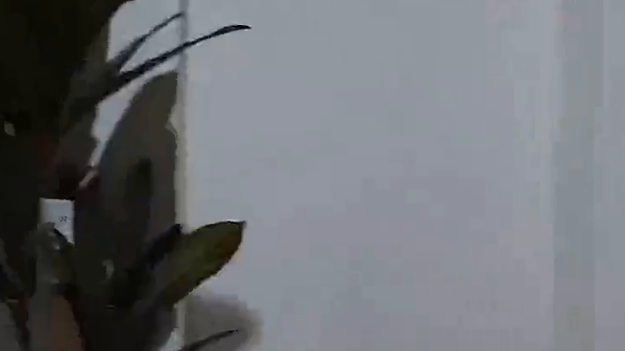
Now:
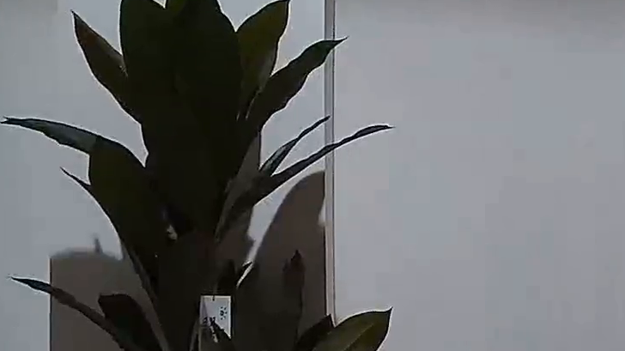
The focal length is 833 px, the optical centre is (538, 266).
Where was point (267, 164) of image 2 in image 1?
[114, 60]
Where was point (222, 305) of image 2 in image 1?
[63, 210]
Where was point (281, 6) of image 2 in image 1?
out of view
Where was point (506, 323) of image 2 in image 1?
[364, 238]
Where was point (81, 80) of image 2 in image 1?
out of view
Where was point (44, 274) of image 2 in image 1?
out of view
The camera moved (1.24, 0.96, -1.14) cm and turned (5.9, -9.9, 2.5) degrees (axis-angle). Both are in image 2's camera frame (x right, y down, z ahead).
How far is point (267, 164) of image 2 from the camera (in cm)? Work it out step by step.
In image 1: (114, 60)
Lens distortion: too large to triangulate
Depth ≈ 142.7 cm
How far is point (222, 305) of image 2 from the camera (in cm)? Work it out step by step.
In image 1: (63, 210)
Lens distortion: too large to triangulate
Depth ≈ 134.2 cm
